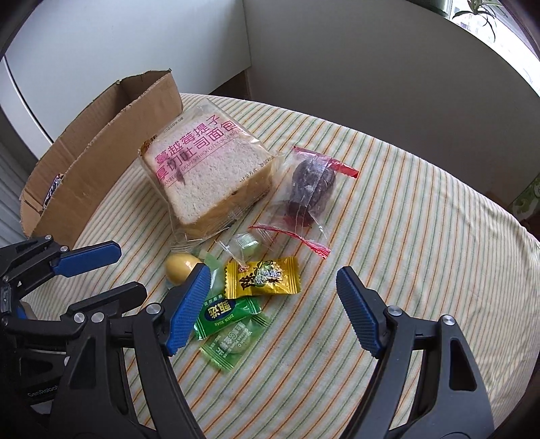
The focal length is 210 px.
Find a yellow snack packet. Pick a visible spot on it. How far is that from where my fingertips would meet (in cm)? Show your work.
Where the fingertips would meet: pixel (272, 270), depth ≈ 12.9 cm
Yellow snack packet: pixel (269, 276), depth ≈ 12.6 cm
Ahead = object depth - fingertip depth = 12.6 - 12.9 = -0.3 cm
Right of the fingertips ≈ -0.2 cm
Down from the fingertips ≈ 0.3 cm
Distance = √(ahead² + right² + down²) = √((-0.3)² + (-0.2)² + 0.3²) = 0.5 cm
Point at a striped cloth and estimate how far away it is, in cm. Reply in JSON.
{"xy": [437, 249], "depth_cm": 13.0}
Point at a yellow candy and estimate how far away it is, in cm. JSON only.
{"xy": [179, 264], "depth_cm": 12.5}
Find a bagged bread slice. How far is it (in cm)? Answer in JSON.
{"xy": [211, 170], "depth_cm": 13.8}
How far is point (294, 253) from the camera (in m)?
0.141
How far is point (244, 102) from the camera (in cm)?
23.4
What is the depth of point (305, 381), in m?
0.098
